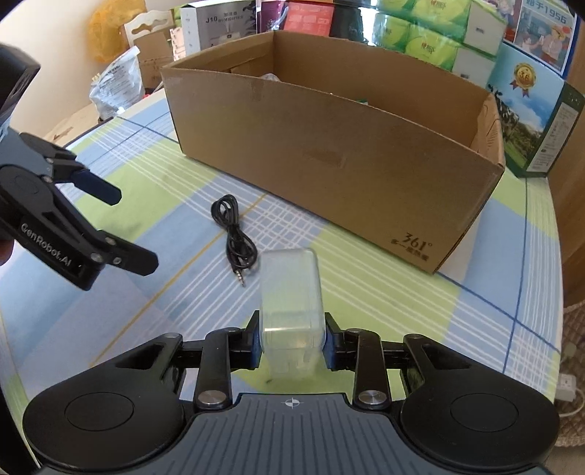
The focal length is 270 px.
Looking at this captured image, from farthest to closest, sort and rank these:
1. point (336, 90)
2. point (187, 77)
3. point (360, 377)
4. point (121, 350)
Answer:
point (336, 90)
point (187, 77)
point (121, 350)
point (360, 377)

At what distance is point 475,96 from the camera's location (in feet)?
0.795

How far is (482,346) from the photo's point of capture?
0.192 metres

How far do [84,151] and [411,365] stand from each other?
0.543 meters

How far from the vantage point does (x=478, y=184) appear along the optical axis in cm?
14.4

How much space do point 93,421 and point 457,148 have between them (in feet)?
0.662

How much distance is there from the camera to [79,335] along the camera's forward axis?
0.610 feet

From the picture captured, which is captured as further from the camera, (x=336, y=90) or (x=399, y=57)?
(x=336, y=90)

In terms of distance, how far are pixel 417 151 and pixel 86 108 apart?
1835 millimetres

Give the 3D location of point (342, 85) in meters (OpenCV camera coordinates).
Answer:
(0.074, -0.248, 0.346)

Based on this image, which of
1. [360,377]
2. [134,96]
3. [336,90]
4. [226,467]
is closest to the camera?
[226,467]

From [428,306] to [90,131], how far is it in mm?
1118

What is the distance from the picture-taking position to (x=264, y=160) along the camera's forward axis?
0.252 meters

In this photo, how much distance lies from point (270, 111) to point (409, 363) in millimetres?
202

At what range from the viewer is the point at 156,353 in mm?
78

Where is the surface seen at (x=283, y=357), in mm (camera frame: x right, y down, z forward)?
(-4, 46, 116)

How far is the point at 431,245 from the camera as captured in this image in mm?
207

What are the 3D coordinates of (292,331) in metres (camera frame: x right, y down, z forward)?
(0.000, 0.031, 0.107)

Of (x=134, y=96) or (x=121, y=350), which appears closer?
(x=121, y=350)

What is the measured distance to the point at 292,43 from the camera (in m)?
0.327

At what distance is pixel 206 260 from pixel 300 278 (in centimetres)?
14.5

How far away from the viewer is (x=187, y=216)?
271 millimetres

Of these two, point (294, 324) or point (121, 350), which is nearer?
point (294, 324)
